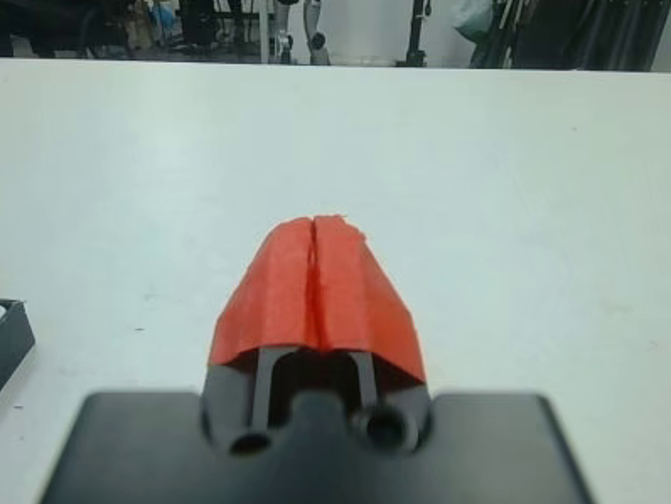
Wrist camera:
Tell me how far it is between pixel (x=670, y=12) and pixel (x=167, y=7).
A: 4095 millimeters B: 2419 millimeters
B: 2419 millimeters
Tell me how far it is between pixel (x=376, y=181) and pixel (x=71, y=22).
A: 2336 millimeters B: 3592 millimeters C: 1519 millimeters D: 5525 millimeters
A: 2336 millimeters
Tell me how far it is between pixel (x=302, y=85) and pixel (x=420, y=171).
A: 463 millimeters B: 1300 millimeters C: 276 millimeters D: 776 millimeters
C: 276 millimeters
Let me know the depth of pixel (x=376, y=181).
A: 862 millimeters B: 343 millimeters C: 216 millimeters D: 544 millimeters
B: 343 millimeters
